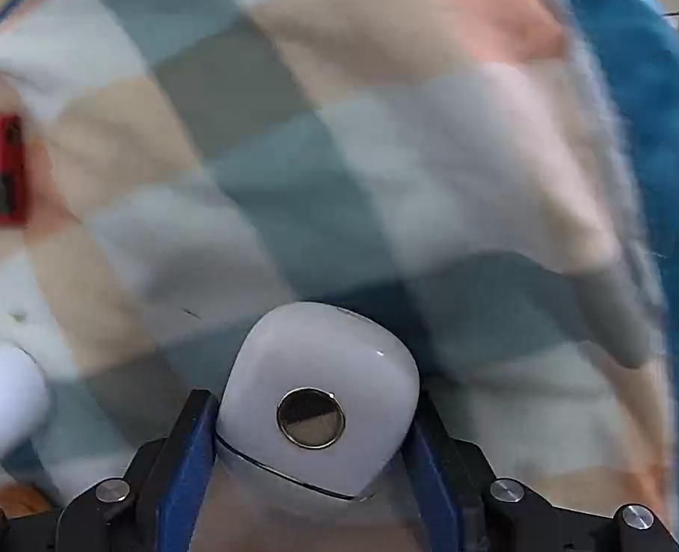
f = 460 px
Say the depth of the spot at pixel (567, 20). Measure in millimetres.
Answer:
around 80 millimetres
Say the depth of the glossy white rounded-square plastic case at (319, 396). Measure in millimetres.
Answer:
around 96 millimetres
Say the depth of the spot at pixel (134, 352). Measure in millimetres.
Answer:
around 120 millimetres
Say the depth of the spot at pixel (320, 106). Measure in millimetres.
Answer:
around 95 millimetres
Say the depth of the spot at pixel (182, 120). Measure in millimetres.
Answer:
around 99 millimetres
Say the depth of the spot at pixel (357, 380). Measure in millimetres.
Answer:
around 95 millimetres
